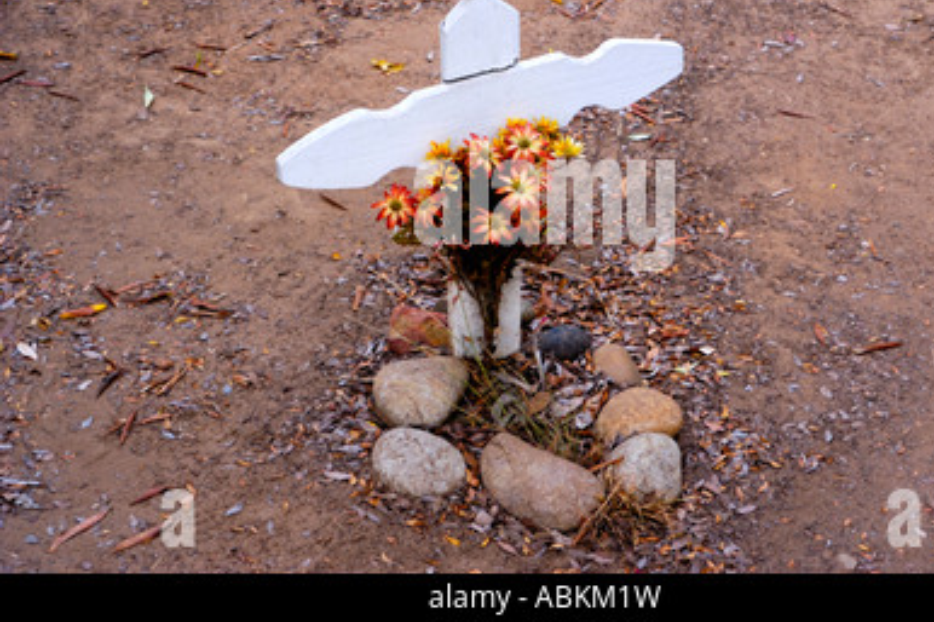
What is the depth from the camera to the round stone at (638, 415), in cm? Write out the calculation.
Edges: (594, 424), (683, 414)
True span across the view ≈ 31.8 cm
Span in the image = sqrt((683 - 594)^2 + (424 - 414)^2) = 90 px
Focal length ≈ 1100 px
Depth = focal length * true span / span in the image = 1100 * 31.8 / 90 = 388.7 cm
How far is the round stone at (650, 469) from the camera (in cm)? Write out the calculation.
Edges: (608, 469), (682, 469)
True span across the view ≈ 25.1 cm
Span in the image = 682 - 608 = 74 px
Depth = focal length * true span / span in the image = 1100 * 25.1 / 74 = 373.1 cm
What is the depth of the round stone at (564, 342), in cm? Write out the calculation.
Edges: (536, 341), (592, 341)
True span across the view ≈ 21.6 cm
Span in the image = 592 - 536 = 56 px
Depth = focal length * true span / span in the image = 1100 * 21.6 / 56 = 424.3 cm
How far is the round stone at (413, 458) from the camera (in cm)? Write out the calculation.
Edges: (371, 462), (466, 463)
True span across the view ≈ 32.1 cm
Span in the image = sqrt((466 - 371)^2 + (463 - 462)^2) = 95 px
Depth = focal length * true span / span in the image = 1100 * 32.1 / 95 = 371.7 cm
